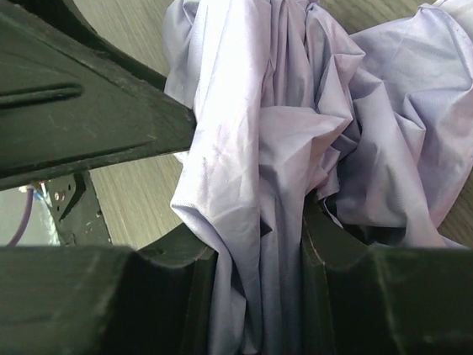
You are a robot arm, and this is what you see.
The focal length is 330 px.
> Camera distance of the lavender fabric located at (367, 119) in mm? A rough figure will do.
124 millimetres
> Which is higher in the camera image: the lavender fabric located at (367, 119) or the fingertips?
the lavender fabric located at (367, 119)
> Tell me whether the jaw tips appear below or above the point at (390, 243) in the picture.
above
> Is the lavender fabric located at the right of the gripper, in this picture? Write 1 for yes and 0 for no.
1
